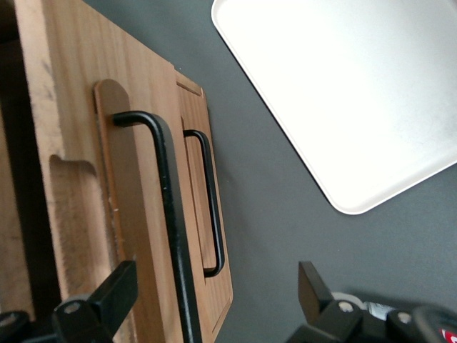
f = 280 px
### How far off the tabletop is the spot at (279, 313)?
Around 0 inches.

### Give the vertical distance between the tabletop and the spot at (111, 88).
Around 10 inches.

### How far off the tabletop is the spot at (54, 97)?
Around 12 inches.

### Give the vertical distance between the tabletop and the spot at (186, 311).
Around 10 inches.

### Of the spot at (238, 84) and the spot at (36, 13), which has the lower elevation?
The spot at (238, 84).

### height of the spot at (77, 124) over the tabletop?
Around 11 inches.

